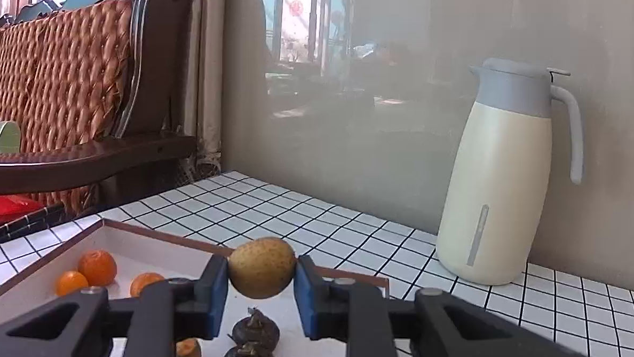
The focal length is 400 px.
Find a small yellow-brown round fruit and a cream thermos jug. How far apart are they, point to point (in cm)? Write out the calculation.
Small yellow-brown round fruit: pixel (260, 264), depth ≈ 13.0 cm
Cream thermos jug: pixel (500, 172), depth ≈ 39.8 cm
Offset in the image plane ≈ 27.6 cm
Depth offset = 39.8 - 13.0 = 26.8 cm
Straight-line distance = √(offset in the image plane² + depth offset²) = √(27.6² + 26.8²) = 38.5 cm
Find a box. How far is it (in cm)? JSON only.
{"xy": [139, 250], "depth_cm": 44.1}
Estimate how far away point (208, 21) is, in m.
0.75
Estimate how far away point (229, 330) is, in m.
0.35
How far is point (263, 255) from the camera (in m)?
0.13
